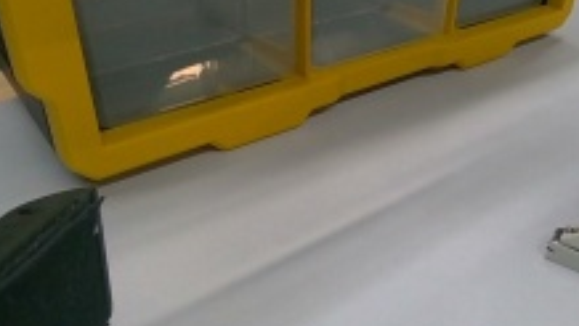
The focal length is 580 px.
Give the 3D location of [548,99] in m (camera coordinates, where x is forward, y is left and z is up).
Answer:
(0.365, -0.169, 0.042)

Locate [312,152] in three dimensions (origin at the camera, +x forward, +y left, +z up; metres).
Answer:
(0.311, -0.013, 0.006)

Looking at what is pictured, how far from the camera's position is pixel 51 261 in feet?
0.238

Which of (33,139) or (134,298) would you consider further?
(33,139)

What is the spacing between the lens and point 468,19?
15.77 inches

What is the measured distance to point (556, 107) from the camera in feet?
1.168

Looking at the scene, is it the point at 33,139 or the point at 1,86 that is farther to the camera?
the point at 1,86

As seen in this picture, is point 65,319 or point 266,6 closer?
point 65,319

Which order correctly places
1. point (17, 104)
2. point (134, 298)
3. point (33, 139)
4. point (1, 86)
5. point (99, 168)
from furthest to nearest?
point (1, 86) → point (17, 104) → point (33, 139) → point (99, 168) → point (134, 298)

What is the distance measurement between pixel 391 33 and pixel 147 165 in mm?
172

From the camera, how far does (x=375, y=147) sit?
31.5cm

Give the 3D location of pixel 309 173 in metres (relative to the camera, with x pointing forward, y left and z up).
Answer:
(0.294, -0.011, -0.005)

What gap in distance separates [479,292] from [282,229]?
8.8 cm

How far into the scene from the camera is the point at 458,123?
1.109ft

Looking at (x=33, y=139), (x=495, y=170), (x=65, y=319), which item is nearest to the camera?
(x=65, y=319)

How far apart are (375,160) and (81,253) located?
0.778 ft

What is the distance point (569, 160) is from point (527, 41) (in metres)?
0.178

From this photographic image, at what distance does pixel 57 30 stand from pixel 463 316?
0.192 metres

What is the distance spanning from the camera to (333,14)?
0.327 metres

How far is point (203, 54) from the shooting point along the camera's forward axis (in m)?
0.293

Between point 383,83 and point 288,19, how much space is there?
0.098 meters

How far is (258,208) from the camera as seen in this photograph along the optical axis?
0.270 m

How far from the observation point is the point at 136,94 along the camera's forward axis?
0.281 meters
